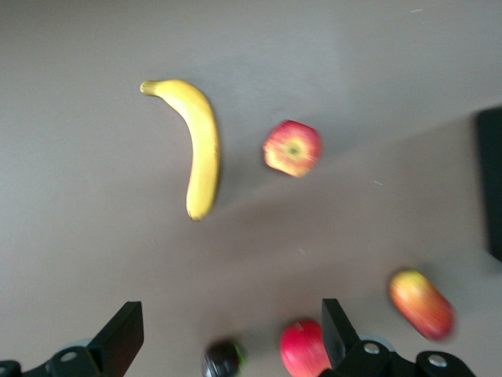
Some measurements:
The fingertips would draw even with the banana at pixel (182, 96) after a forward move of 23.1 cm.
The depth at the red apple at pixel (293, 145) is 36.1 cm.
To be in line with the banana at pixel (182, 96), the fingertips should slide 7.9 cm left.
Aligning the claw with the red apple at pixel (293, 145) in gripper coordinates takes 5.8 cm right and 9.9 cm up.
